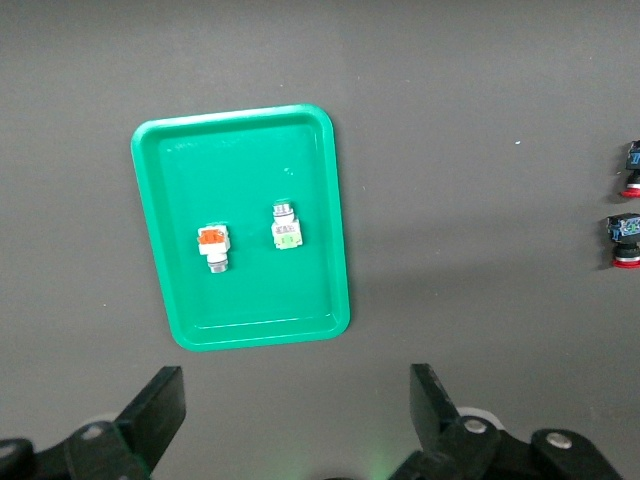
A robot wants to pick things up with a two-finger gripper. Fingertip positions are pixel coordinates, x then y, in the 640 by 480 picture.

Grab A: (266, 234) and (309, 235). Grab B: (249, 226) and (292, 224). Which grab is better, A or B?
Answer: A

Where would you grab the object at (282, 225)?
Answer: [[266, 227], [306, 219]]

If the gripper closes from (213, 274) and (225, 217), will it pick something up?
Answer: Yes

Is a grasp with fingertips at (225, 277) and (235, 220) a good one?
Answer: No

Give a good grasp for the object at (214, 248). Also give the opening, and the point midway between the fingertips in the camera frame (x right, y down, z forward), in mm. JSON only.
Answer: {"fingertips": [[197, 248], [237, 246]], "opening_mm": 59, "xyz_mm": [-151, 5, 556]}

